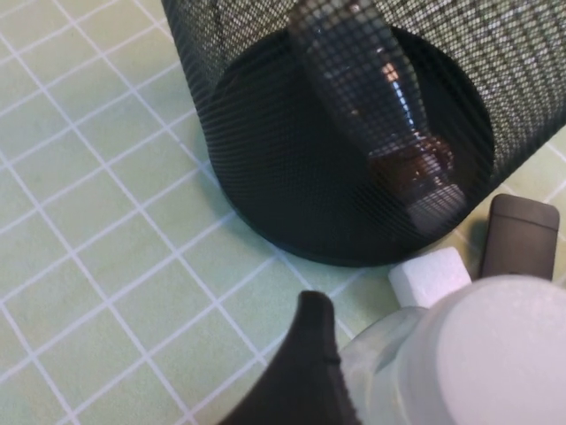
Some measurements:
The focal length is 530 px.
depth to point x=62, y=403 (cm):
29.6
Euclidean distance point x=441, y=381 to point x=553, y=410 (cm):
1.9
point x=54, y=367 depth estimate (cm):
30.4
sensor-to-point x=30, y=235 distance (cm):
33.9
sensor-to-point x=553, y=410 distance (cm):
9.2
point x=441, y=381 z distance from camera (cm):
9.5
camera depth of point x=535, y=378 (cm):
9.4
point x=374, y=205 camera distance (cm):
26.0
